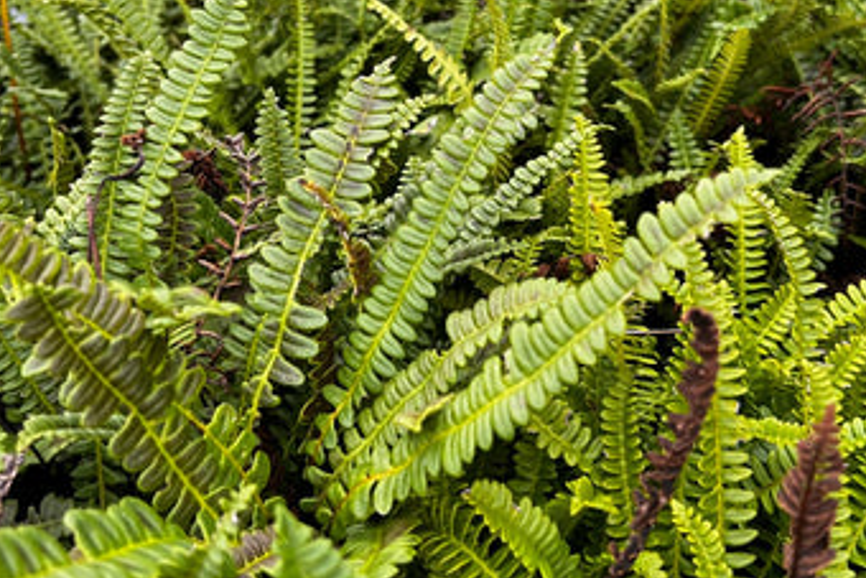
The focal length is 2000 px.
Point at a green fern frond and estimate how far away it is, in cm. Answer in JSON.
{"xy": [548, 350], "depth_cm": 70.2}
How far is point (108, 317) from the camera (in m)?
0.710
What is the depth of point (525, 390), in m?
0.701
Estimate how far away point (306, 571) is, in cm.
63.0
